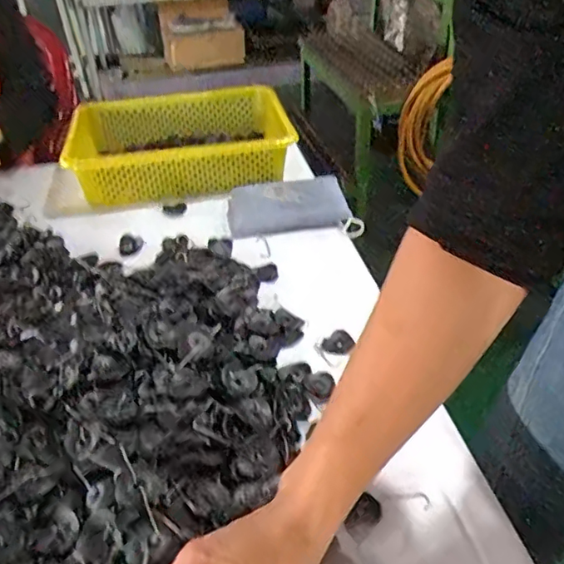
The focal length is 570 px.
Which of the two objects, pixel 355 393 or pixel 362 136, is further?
pixel 362 136

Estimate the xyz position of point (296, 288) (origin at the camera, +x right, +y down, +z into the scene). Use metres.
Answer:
(0.020, 0.009, 0.791)

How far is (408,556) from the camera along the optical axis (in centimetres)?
43.9

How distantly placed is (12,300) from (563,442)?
0.620m

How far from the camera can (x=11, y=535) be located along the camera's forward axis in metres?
0.429

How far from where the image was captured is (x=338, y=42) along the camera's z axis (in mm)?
2399

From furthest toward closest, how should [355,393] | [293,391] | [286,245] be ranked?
[286,245] > [293,391] > [355,393]

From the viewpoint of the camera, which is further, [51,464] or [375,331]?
[51,464]

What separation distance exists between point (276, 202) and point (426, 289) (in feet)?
1.735

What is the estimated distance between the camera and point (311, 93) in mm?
2060

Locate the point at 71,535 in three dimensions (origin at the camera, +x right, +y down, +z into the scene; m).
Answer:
(-0.161, 0.194, 0.433)

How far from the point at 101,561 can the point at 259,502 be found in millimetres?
127

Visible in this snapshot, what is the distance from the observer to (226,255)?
0.775 metres

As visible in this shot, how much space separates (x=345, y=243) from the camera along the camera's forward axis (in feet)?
2.651

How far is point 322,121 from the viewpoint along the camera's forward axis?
206.6 centimetres

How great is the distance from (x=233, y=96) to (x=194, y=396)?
2.297 ft

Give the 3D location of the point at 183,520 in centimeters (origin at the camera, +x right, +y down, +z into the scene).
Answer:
(-7.9, 19.1, 45.4)

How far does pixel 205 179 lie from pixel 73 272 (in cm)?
25.9

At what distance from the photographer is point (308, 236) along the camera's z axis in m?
0.807

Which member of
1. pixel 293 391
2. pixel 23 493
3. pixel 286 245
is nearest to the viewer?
pixel 23 493

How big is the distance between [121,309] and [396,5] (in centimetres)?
219.9

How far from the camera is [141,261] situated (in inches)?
30.03

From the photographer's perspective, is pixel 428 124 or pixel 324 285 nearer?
pixel 324 285
